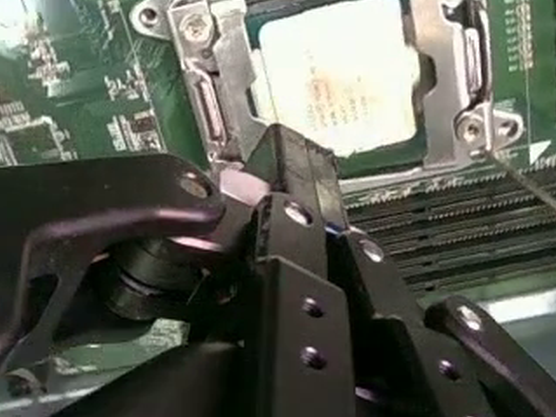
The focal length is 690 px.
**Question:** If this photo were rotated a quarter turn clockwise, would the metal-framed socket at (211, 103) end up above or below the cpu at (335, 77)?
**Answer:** Above

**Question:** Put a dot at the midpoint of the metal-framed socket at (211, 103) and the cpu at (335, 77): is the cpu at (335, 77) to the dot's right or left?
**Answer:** Right

